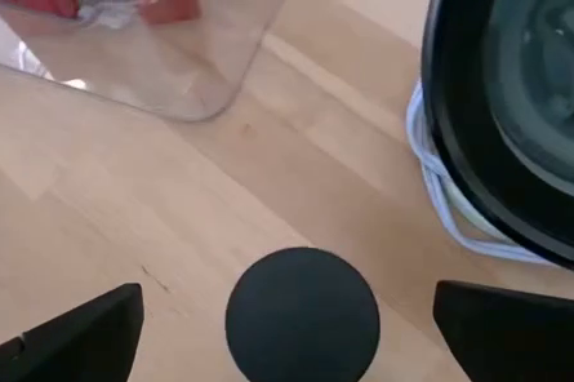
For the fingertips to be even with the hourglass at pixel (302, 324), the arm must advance 1.1cm.
